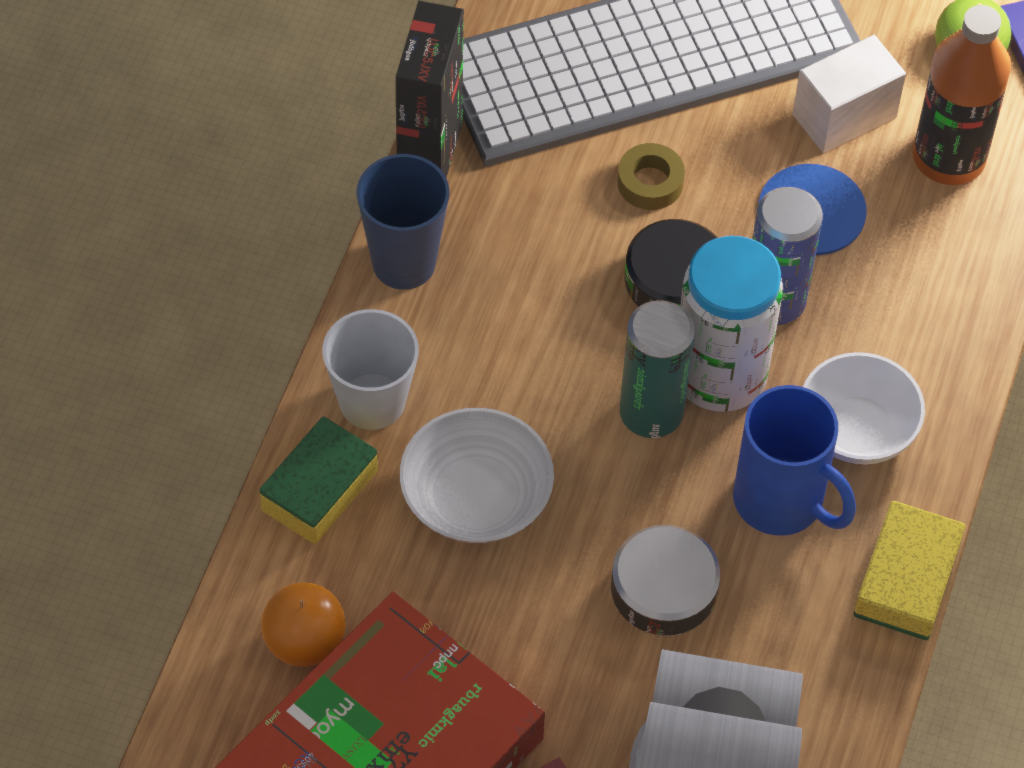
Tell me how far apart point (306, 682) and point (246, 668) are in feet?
0.262

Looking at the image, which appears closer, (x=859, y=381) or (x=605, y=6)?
(x=859, y=381)

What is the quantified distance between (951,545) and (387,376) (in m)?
0.482

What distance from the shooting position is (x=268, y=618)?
2402 millimetres

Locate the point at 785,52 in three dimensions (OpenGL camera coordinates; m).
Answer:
(0.241, 0.292, -2.738)

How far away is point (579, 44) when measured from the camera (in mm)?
2737

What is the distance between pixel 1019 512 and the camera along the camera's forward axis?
11.697 ft

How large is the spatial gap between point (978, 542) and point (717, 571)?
115.5 cm

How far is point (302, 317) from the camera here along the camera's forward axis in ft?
12.078

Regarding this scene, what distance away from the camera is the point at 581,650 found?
2448 mm

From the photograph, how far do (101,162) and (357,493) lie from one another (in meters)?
1.381

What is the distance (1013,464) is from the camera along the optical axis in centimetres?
359.8

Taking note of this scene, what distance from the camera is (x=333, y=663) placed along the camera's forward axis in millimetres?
2381

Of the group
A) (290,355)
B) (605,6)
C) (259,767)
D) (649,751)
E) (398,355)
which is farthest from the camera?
(290,355)

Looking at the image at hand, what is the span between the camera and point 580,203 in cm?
267.0

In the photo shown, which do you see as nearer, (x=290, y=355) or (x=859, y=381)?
(x=859, y=381)

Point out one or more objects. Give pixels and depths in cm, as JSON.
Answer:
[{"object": "box", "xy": [431, 85], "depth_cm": 253.5}, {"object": "keyboard", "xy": [633, 65], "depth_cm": 272.7}]

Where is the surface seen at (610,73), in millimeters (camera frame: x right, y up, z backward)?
(86, 272, -2722)
